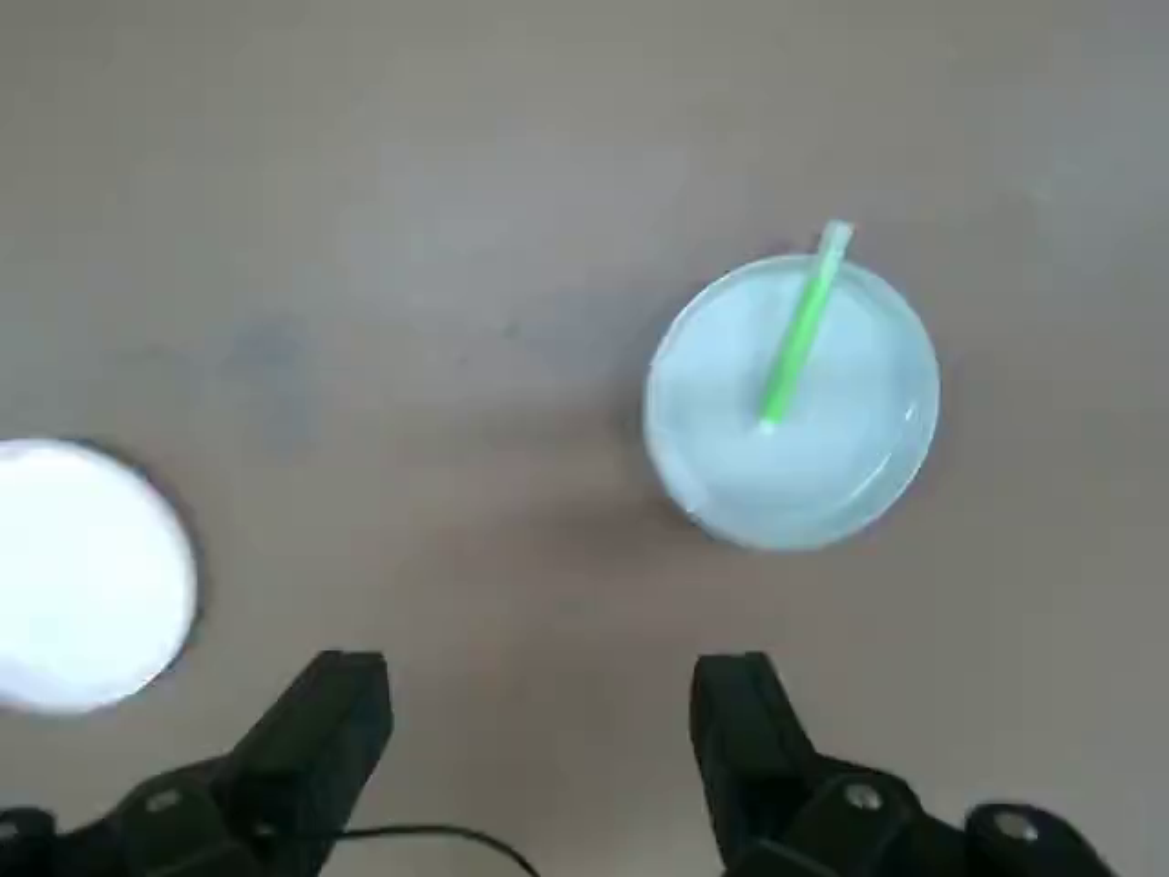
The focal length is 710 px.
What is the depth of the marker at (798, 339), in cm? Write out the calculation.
Real size ≈ 13.2 cm
Edges: (765, 426), (844, 222)
Size in the image = √((844 - 765)² + (426 - 222)²) = 219 px
Depth = focal length × real size / size in the image = 710 × 13.2 / 219 = 42.8 cm
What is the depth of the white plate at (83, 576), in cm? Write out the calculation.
Real size ≈ 17.8 cm
Edges: (100, 448), (100, 707)
Size in the image = 707 - 448 = 259 px
Depth = focal length × real size / size in the image = 710 × 17.8 / 259 = 48.8 cm
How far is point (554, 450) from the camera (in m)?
0.463
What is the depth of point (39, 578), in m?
0.468
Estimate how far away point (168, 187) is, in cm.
43.3
